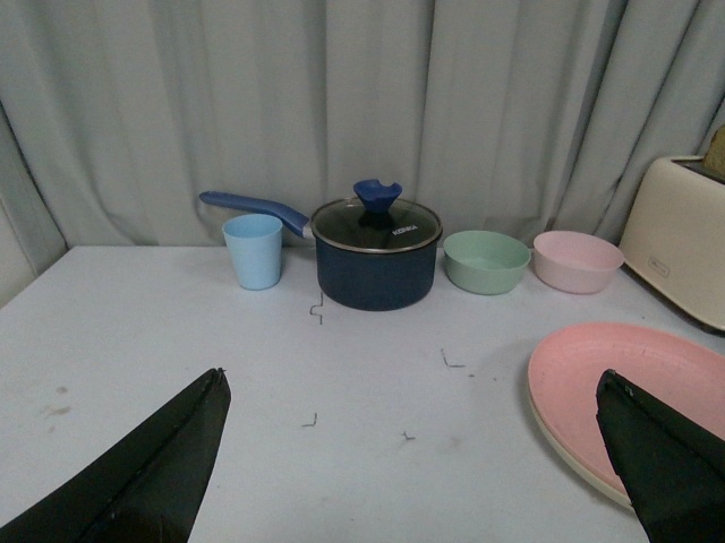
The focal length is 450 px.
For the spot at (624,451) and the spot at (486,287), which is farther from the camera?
the spot at (486,287)
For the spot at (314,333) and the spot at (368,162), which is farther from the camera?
the spot at (368,162)
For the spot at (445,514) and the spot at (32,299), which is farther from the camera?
the spot at (32,299)
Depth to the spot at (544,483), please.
367 millimeters
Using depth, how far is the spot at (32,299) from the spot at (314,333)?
380 millimeters
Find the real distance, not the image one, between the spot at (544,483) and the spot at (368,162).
436 millimeters
